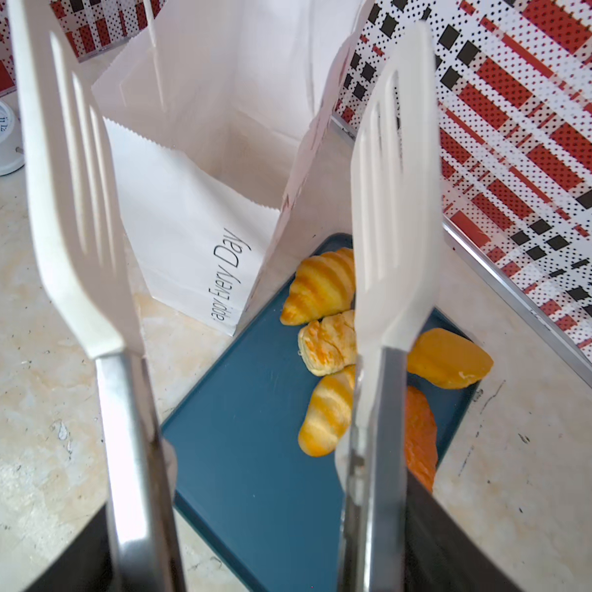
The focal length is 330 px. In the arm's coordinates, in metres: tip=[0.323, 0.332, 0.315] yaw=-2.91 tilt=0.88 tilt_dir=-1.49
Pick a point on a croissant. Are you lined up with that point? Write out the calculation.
Croissant: pixel (320, 285)
Where the gripper would land if lowered straight down: (211, 449)
Gap right in the image ≈ 0.118 m
Gap up in the image ≈ 0.169 m
Image right, in the arm's axes = (cos(yaw), sin(yaw)) = (cos(-2.91), sin(-2.91)) = (-0.973, -0.230)
Image up, in the arm's axes = (-sin(yaw), cos(yaw)) = (0.230, -0.973)
Move = gap right · image right + gap up · image up = 0.118 · (-0.973, -0.230) + 0.169 · (0.230, -0.973) = (-0.076, -0.192) m
New position = tip + move = (0.323, 0.332) + (-0.076, -0.192) = (0.247, 0.140) m
Distance to move = √((-0.076)² + (-0.192)²) = 0.206 m
Lined up (within 0.02 m)? 0.206 ≥ 0.02, so no
